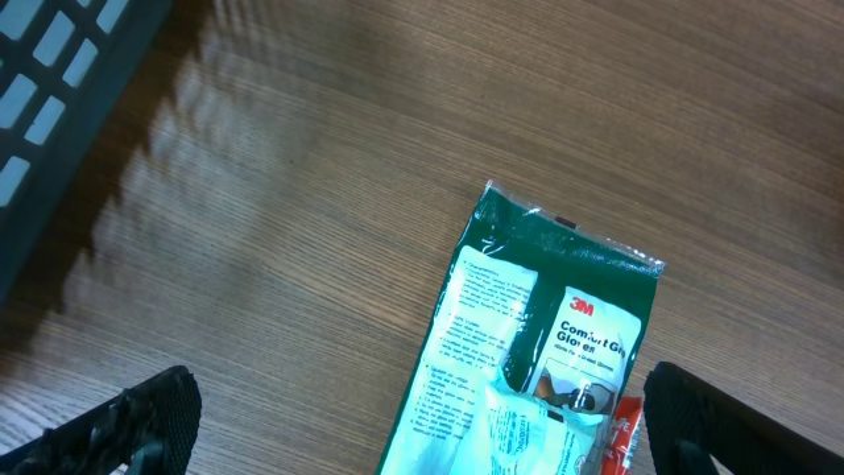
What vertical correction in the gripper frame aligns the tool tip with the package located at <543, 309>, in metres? Move the gripper 0.086 m down.
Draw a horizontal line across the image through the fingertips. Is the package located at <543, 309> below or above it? In the image, the package located at <543, 309> is above the fingertips.
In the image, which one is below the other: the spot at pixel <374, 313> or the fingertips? The fingertips appear below the spot at pixel <374, 313> in the image.
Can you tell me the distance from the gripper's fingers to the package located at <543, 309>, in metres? 0.190 m, roughly.
